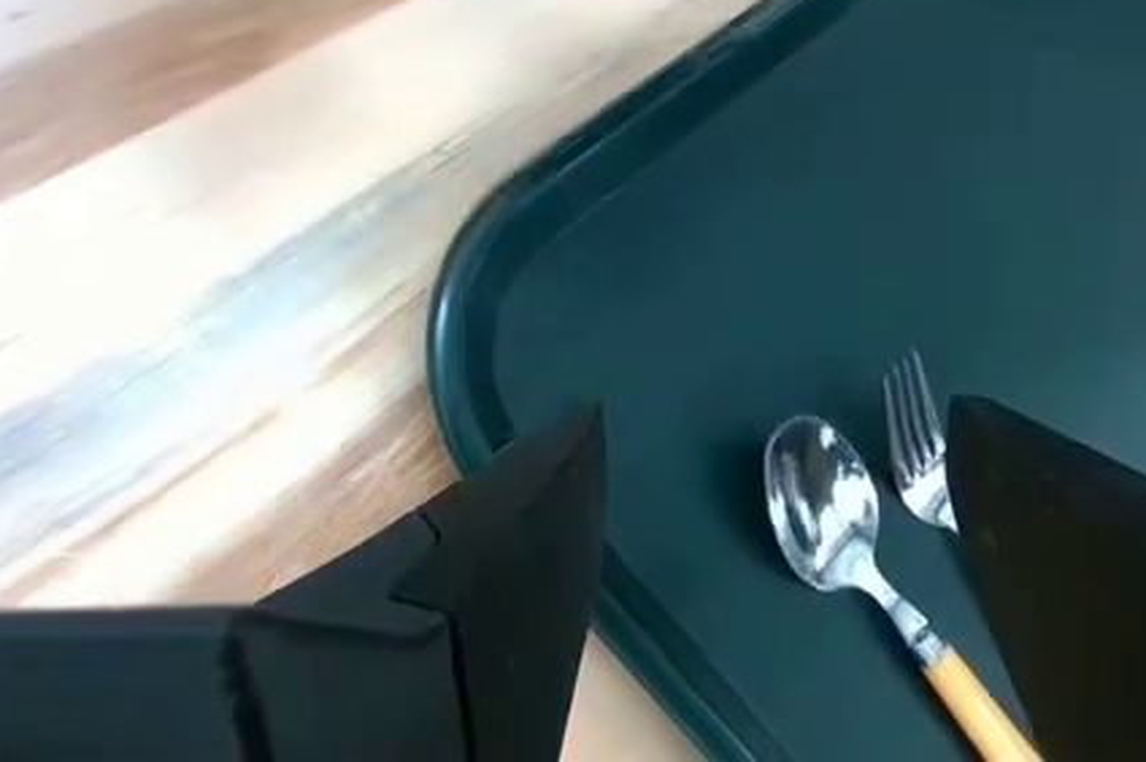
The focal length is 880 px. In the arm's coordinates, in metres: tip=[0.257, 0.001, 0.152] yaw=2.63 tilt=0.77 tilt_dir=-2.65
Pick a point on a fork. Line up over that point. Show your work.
Fork: pixel (912, 414)
Where the gripper would land: (468, 492)
Error right in the picture ≈ 0.158 m
Error up in the picture ≈ 0.030 m
Picture right, in the arm's axes = (cos(yaw), sin(yaw)) = (cos(2.63), sin(2.63)) = (-0.872, 0.490)
Picture up, in the arm's axes = (-sin(yaw), cos(yaw)) = (-0.490, -0.872)
Move = error right · picture right + error up · picture up = 0.158 · (-0.872, 0.490) + 0.030 · (-0.490, -0.872) = (-0.152, 0.051) m
Target = tip + move = (0.257, 0.001) + (-0.152, 0.051) = (0.105, 0.052) m
Distance to move = √((-0.152)² + 0.051²) = 0.160 m
Lined up already (within 0.02 m)? 0.160 ≥ 0.02, so no
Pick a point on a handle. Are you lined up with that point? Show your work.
Handle: pixel (960, 690)
Where the gripper would land: (468, 492)
Error right in the picture ≈ 0.168 m
Error up in the picture ≈ -0.063 m
Picture right, in the arm's axes = (cos(yaw), sin(yaw)) = (cos(2.63), sin(2.63)) = (-0.872, 0.490)
Picture up, in the arm's axes = (-sin(yaw), cos(yaw)) = (-0.490, -0.872)
Move = error right · picture right + error up · picture up = 0.168 · (-0.872, 0.490) + (-0.063) · (-0.490, -0.872) = (-0.116, 0.137) m
Target = tip + move = (0.257, 0.001) + (-0.116, 0.137) = (0.141, 0.138) m
Distance to move = √((-0.116)² + 0.137²) = 0.180 m
Lined up (within 0.02 m)? 0.180 ≥ 0.02, so no
